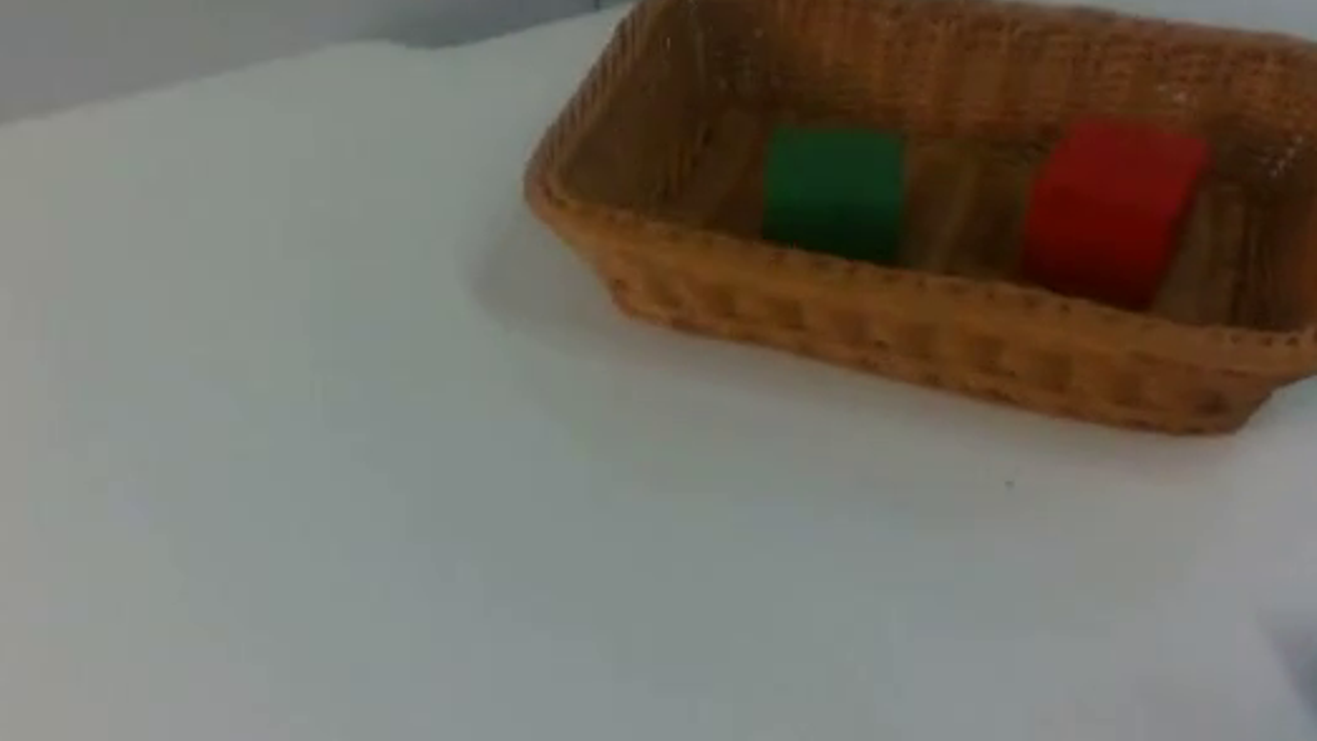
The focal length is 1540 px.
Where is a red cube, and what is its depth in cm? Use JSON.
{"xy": [1111, 195], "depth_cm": 55.0}
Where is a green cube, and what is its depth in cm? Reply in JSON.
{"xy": [832, 182], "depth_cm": 56.7}
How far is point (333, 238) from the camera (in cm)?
66.3
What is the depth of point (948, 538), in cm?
52.8
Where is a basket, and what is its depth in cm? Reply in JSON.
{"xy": [648, 165], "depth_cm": 64.2}
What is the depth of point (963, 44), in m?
0.641
